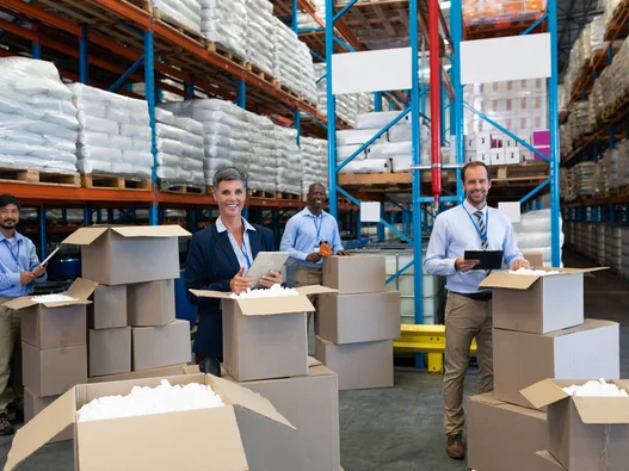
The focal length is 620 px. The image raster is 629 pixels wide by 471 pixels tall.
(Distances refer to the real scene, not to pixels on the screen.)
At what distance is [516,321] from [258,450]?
187 cm

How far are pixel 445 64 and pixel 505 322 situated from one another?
21686mm

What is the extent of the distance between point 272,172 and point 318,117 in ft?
12.8

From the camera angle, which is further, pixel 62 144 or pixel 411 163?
pixel 411 163

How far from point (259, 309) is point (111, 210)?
25.2ft

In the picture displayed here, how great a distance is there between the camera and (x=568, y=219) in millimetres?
25676

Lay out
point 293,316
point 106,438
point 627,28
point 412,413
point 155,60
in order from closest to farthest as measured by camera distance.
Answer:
1. point 106,438
2. point 293,316
3. point 412,413
4. point 155,60
5. point 627,28

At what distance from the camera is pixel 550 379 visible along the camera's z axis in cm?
299

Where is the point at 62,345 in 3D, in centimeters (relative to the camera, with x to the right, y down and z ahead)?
(-187, 81, 456)

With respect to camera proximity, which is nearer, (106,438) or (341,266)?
(106,438)

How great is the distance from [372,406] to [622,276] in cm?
1049

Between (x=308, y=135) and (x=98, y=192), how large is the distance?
1166 cm

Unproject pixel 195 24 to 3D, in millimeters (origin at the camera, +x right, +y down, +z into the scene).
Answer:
(-1427, -2525, 7399)

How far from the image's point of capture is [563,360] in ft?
11.5

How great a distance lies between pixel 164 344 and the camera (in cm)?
490

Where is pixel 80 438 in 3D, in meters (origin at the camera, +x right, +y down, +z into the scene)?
(-0.57, 0.49, 1.49)

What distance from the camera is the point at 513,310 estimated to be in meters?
3.70

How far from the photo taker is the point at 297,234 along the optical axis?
702cm

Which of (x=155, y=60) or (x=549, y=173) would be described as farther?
(x=155, y=60)

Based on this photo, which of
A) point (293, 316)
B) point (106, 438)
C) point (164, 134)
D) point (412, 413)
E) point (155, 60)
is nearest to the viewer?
point (106, 438)

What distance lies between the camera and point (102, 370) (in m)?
4.81

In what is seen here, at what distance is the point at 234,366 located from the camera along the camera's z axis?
2758 mm

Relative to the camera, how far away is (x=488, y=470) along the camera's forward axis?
3.71 meters
